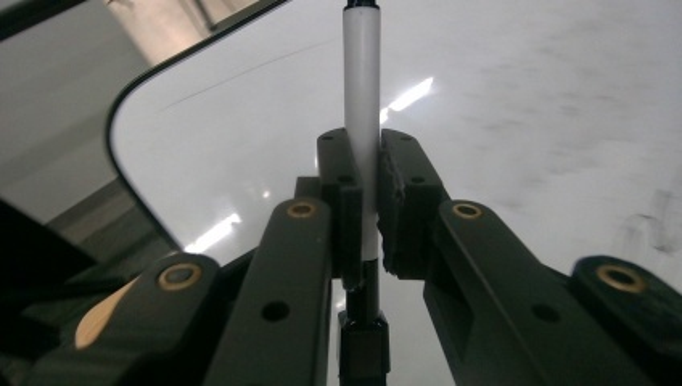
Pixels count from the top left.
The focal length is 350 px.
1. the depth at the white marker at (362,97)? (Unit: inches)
4.1 inches
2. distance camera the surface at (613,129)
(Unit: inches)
8.0 inches
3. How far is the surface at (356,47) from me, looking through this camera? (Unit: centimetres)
9.9 centimetres
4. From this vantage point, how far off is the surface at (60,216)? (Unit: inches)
56.5 inches
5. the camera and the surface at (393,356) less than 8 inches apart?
Yes
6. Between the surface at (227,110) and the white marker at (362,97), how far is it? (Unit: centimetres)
8.2 centimetres
